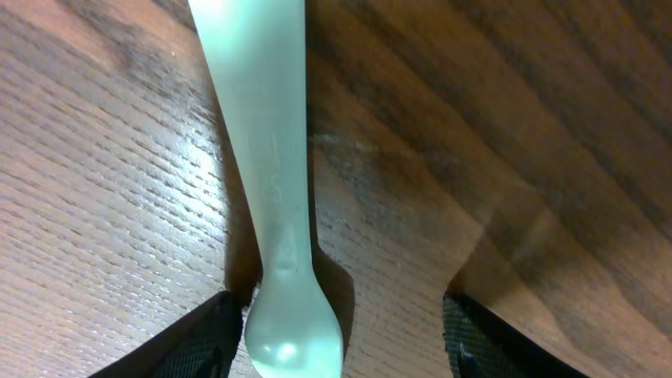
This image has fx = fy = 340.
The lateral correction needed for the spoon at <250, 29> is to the left.
